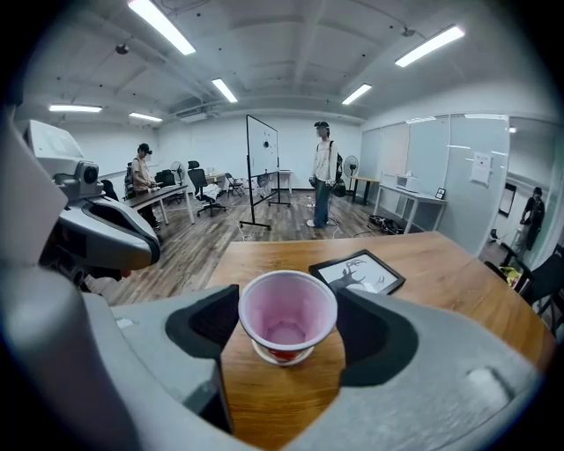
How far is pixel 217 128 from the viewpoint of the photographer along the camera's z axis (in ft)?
13.098

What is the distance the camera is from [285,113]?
12.434 ft

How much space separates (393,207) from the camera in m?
3.017

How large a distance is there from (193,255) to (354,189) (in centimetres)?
448.7

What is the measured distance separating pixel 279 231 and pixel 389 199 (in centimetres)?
327.5

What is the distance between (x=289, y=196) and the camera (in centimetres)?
425.7

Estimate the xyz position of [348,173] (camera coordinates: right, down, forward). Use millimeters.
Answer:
(2397, -1843, 4573)

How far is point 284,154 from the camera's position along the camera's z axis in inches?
177.23

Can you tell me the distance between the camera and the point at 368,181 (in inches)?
130.95

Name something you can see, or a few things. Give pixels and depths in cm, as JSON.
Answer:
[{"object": "pink-lined cup", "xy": [288, 311], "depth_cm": 10.9}]

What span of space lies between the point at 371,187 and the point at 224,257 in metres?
4.715

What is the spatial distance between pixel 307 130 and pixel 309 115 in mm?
584

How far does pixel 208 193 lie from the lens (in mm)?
2807

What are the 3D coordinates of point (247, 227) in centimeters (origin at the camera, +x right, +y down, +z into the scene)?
(-66.0, 10.0, 229.0)

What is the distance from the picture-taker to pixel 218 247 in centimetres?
170.9

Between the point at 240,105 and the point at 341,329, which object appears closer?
the point at 341,329

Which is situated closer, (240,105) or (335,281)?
(335,281)

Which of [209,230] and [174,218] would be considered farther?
[174,218]
